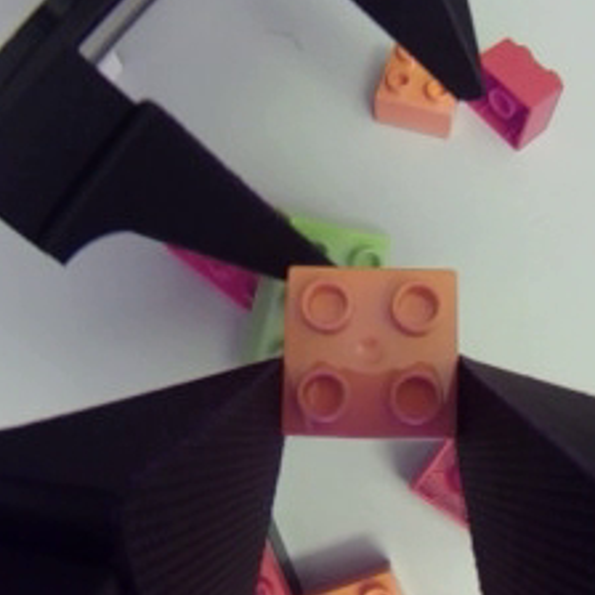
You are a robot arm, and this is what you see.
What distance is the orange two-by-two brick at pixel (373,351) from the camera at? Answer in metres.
approximately 0.107 m

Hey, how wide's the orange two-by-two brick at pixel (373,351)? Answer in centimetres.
approximately 3.2 cm

